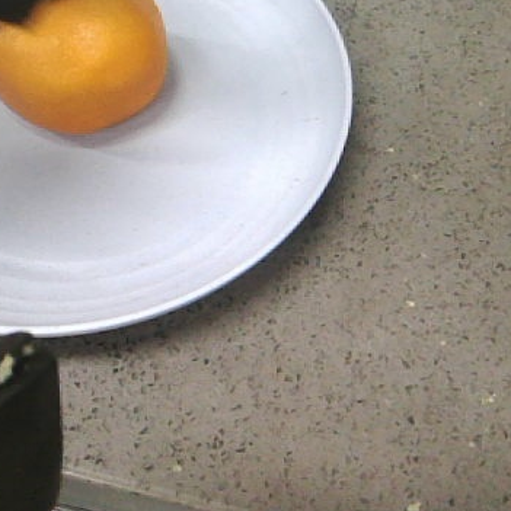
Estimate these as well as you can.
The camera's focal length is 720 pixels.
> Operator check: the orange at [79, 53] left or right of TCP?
Left, judging by the image.
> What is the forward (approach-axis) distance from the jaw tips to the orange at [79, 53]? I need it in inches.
Something like 6.6 in.
